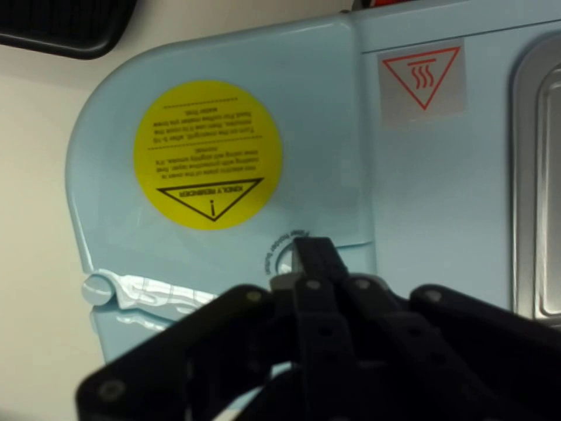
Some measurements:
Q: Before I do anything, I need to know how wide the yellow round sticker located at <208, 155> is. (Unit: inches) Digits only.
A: 2.5
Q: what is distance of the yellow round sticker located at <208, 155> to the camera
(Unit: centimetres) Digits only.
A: 18.4
